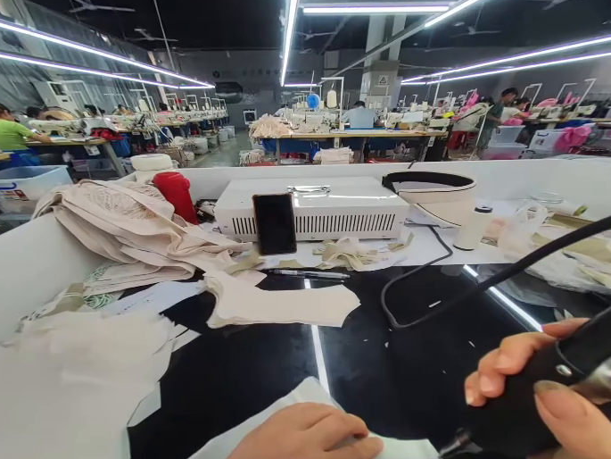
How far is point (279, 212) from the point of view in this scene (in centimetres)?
55.3

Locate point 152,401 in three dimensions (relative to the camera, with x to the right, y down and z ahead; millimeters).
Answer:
(-153, 227, 239)

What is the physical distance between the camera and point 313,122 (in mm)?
3067

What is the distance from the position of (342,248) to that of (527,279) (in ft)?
1.109

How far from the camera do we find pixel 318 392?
0.255m

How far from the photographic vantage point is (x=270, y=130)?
115.96 inches

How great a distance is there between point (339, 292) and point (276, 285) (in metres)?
0.102

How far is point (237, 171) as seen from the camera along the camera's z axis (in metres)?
0.800

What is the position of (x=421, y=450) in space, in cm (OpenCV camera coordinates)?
(9.9, 24.9, 20.7)

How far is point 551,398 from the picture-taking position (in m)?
0.112

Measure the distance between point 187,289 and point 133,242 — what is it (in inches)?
6.19

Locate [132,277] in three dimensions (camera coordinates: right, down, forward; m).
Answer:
(-0.305, 0.112, 0.457)

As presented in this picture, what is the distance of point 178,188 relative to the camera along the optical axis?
24.31 inches

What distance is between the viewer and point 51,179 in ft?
6.293

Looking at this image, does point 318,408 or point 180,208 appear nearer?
point 318,408

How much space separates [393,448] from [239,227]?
491 mm

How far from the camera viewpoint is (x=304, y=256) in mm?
547

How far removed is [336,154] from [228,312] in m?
2.693

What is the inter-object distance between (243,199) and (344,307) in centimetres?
36.1
